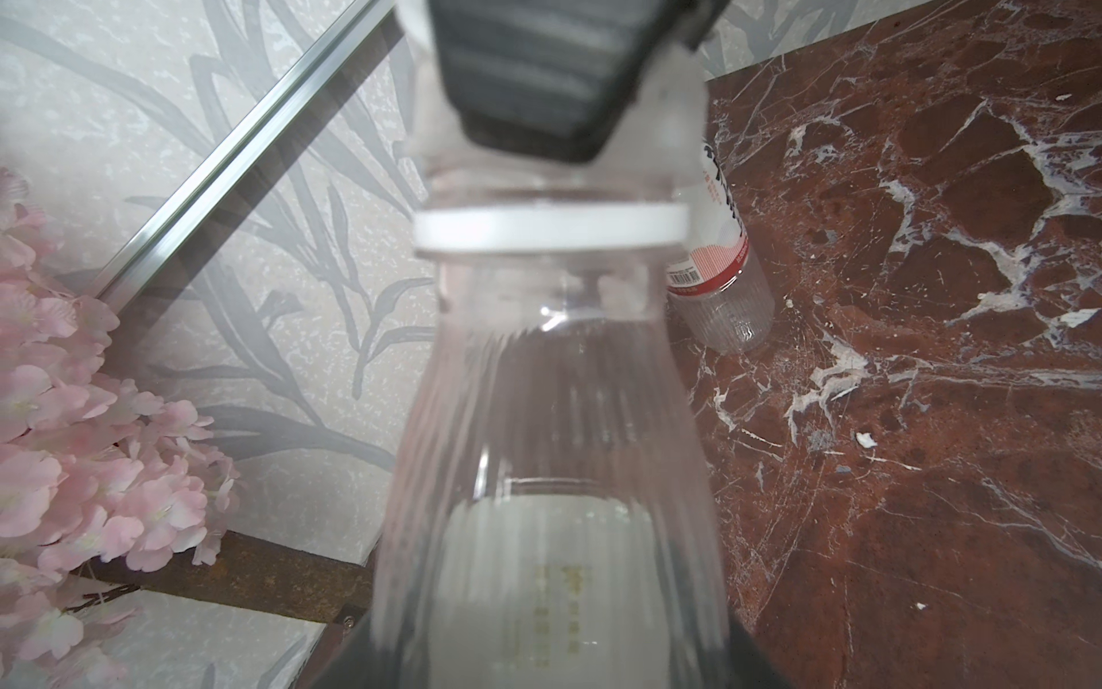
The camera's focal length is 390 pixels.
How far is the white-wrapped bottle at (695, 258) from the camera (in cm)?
29.1
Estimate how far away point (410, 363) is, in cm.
59.0
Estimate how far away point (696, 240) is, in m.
0.27
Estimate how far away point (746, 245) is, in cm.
29.9
